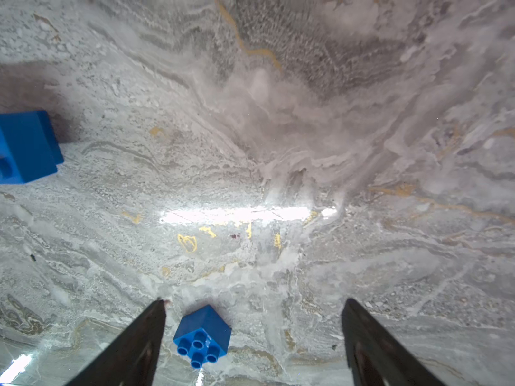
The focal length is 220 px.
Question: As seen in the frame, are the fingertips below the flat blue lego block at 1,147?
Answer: Yes.

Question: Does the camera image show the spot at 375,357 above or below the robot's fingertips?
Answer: In the camera image, the spot at 375,357 is below the robot's fingertips.

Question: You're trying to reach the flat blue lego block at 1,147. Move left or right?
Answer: Should be left.

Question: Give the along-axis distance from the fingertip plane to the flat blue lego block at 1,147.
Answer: Roughly 3.6cm.

